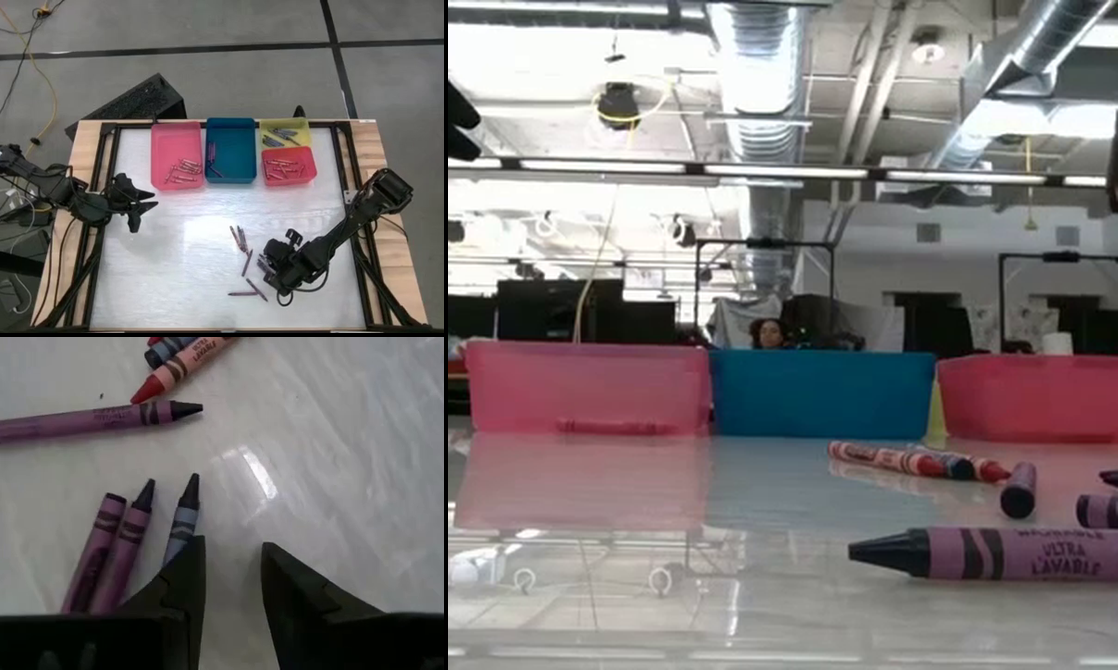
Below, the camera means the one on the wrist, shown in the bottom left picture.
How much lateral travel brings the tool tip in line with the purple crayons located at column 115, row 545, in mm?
It comes to 42 millimetres left.
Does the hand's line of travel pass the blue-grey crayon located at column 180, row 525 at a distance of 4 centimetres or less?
Yep
